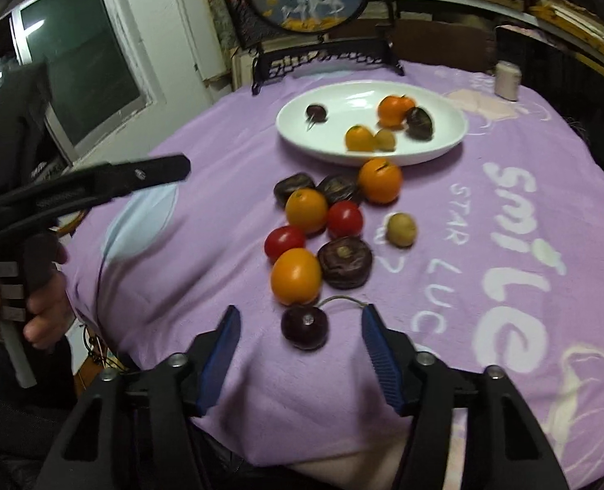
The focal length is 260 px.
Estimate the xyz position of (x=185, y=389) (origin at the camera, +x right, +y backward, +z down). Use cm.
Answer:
(-3.6, -6.4, 4.5)

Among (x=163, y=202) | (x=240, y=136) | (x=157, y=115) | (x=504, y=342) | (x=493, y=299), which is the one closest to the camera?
(x=504, y=342)

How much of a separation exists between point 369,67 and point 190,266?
67.1 cm

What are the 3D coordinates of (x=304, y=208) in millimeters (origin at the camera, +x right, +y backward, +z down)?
(2, -196, -28)

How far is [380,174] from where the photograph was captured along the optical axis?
0.203m

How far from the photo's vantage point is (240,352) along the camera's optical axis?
0.516ft

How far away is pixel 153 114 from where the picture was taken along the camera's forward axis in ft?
3.552

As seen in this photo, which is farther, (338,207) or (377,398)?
(338,207)

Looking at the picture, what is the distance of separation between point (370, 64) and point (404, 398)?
0.737m

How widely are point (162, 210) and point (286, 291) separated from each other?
0.217 meters

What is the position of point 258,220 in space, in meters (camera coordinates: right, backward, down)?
(-0.042, -0.241, -0.024)

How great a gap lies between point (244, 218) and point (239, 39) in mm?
562

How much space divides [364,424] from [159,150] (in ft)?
1.784

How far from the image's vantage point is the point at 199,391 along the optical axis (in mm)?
64

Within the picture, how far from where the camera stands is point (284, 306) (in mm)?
177

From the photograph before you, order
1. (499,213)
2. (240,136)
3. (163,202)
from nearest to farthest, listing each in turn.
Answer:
(499,213) → (163,202) → (240,136)

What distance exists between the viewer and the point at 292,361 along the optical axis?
149mm

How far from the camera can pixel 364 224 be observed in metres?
0.213

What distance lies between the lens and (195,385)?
0.066 meters

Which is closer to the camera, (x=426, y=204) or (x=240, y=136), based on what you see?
(x=426, y=204)

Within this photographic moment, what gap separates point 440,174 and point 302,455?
10.96 inches

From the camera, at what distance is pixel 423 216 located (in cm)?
20.6
